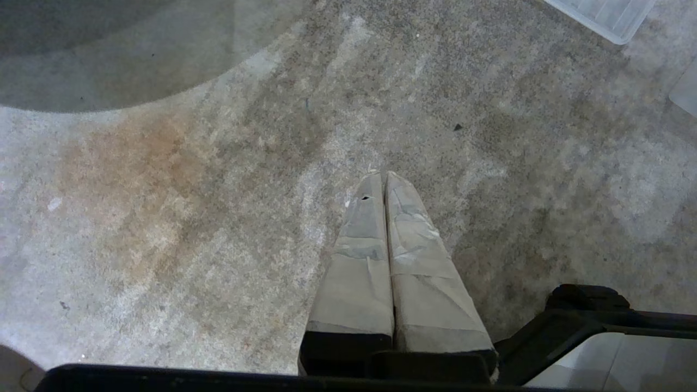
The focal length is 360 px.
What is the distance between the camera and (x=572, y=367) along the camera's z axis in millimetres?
343

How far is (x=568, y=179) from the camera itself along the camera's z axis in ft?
1.885

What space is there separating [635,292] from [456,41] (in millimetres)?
506

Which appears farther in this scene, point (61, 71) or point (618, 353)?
point (61, 71)

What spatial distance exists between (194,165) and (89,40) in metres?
0.285

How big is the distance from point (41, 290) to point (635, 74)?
1.054 meters

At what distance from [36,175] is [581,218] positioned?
2.999 feet

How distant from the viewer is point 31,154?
0.596m

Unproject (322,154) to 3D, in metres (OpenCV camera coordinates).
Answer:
(-0.043, -0.078, 0.584)

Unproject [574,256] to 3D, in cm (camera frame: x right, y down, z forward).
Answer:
(37.0, 8.9, 57.2)

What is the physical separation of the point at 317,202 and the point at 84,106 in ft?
1.408

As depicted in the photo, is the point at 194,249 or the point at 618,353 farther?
the point at 194,249

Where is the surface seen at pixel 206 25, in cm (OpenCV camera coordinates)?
(-23.9, -29.9, 59.3)

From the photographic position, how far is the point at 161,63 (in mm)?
593

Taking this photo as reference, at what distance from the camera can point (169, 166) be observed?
1.931 feet

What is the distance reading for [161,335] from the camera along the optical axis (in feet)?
1.915

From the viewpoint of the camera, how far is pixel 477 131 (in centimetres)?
57.9

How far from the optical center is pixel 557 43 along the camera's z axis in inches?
22.78

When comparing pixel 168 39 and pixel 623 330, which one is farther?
pixel 168 39

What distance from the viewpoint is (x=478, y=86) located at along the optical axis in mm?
580

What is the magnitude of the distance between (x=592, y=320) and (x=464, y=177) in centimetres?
27.9
